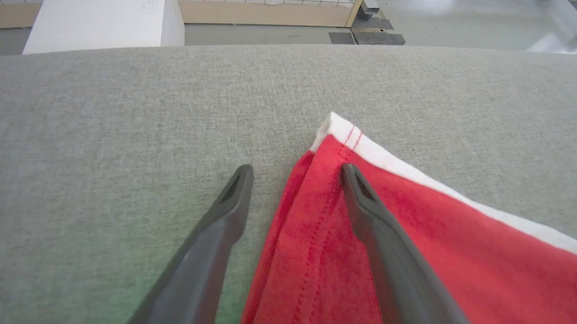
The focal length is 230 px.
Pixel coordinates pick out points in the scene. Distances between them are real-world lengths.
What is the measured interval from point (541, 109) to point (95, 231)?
0.29 meters

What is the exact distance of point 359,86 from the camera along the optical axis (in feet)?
0.49

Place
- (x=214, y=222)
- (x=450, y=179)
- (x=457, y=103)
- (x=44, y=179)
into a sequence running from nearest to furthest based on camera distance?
(x=214, y=222) → (x=44, y=179) → (x=450, y=179) → (x=457, y=103)

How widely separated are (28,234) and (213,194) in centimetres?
7.4

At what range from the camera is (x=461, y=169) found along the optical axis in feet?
0.43

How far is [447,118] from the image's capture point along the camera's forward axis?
14.8 centimetres

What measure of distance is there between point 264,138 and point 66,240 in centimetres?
9.3

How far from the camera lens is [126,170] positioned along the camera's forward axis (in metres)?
0.10

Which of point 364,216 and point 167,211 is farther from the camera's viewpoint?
point 167,211

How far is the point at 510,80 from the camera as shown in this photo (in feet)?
0.59

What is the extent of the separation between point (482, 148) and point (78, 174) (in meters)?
0.22

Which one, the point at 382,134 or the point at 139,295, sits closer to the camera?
the point at 139,295

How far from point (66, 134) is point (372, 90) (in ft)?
0.56

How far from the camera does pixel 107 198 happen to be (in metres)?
0.10

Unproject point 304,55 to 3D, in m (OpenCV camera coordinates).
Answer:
(0.011, -0.074, 0.156)

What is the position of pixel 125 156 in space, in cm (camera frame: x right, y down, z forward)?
(-7.7, -0.3, 10.7)

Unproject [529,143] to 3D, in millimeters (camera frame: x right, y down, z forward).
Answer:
(163, -13, 150)

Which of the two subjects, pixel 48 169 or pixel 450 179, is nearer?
pixel 48 169

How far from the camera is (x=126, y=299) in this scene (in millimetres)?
84

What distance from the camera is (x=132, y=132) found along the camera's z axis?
0.371 feet

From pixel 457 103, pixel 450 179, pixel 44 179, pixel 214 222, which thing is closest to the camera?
pixel 214 222

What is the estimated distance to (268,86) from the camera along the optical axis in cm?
13.9

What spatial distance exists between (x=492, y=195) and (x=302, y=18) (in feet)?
2.09
